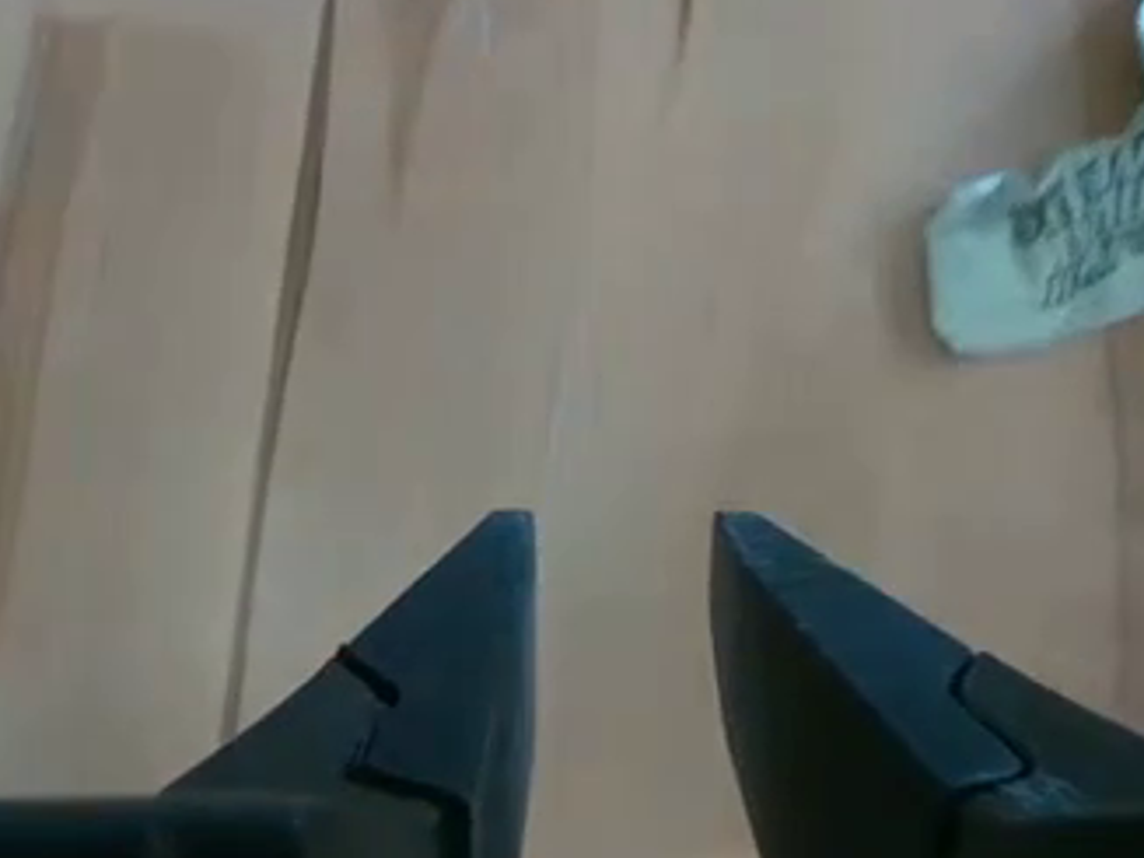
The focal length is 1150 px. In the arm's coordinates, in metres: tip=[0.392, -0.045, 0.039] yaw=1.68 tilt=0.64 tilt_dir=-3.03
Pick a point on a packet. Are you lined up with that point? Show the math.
Packet: pixel (1072, 246)
Where the gripper would land if it went straight down: (617, 613)
Offset right in the image ≈ 0.066 m
Offset up in the image ≈ 0.051 m
Image right, in the arm's axes = (cos(yaw), sin(yaw)) = (cos(1.68), sin(1.68)) = (-0.109, 0.994)
Image up, in the arm's axes = (-sin(yaw), cos(yaw)) = (-0.994, -0.109)
Move = offset right × image right + offset up × image up = 0.066 × (-0.109, 0.994) + 0.051 × (-0.994, -0.109) = (-0.058, 0.060) m
Goal = tip + move = (0.392, -0.045) + (-0.058, 0.060) = (0.334, 0.015) m
Distance to move = √((-0.058)² + 0.060²) = 0.083 m
Lined up (within 0.02 m)? 0.083 ≥ 0.02, so no
